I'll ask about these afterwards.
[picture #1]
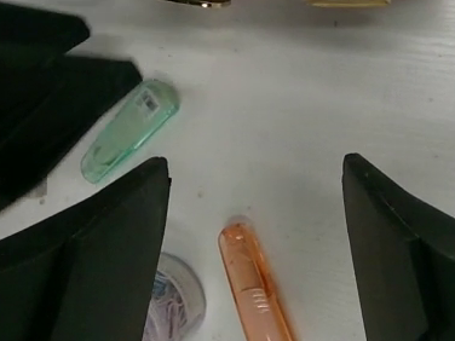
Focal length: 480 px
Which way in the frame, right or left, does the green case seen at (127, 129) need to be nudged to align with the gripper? right
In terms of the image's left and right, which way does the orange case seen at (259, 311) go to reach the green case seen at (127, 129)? left
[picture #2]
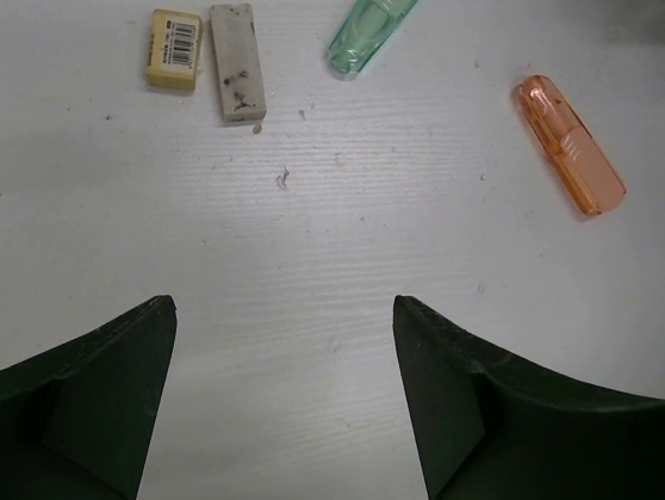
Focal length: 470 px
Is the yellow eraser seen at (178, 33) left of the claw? yes
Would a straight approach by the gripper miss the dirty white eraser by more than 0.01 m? yes
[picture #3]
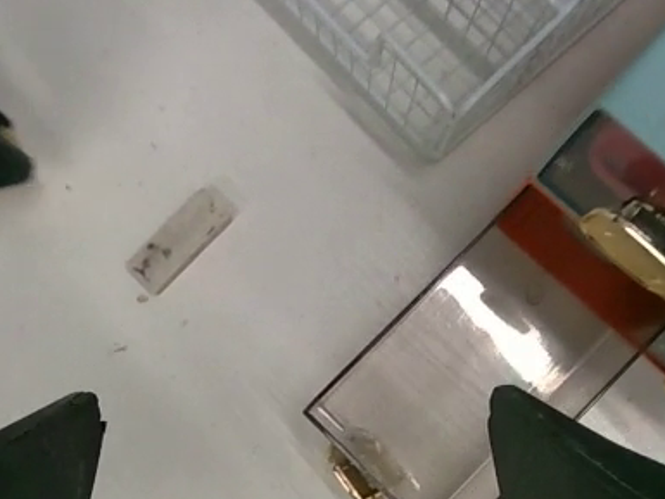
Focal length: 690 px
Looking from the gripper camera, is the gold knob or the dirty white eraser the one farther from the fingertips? the dirty white eraser
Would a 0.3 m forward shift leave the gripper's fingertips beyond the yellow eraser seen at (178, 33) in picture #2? yes
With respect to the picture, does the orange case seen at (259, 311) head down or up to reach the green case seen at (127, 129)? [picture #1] up
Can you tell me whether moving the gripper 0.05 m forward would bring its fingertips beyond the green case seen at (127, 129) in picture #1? no
